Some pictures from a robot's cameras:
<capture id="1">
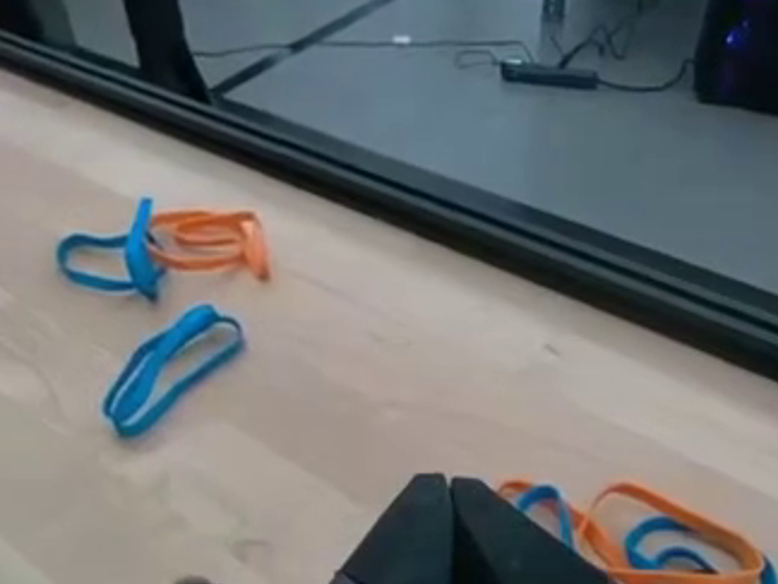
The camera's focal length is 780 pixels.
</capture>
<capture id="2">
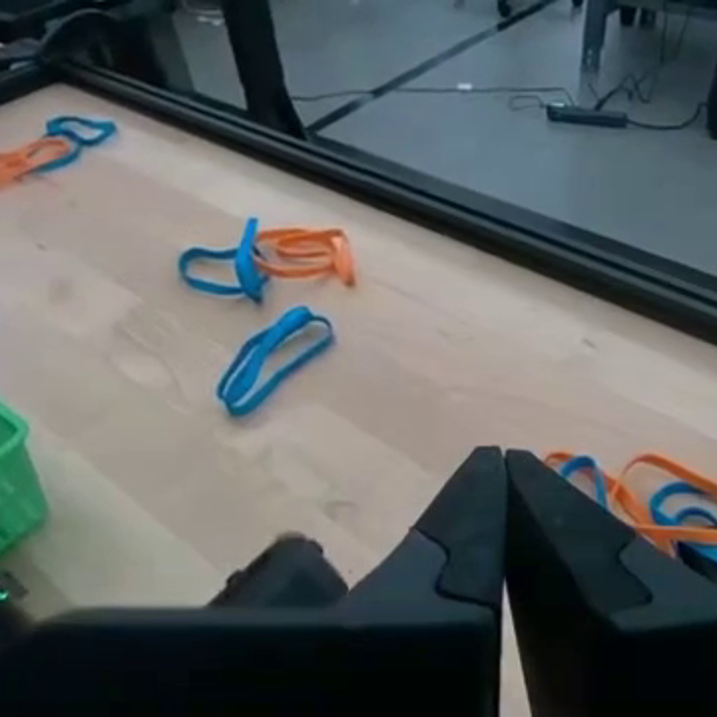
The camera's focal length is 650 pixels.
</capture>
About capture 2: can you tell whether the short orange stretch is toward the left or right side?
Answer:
right
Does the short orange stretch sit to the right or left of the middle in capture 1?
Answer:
right
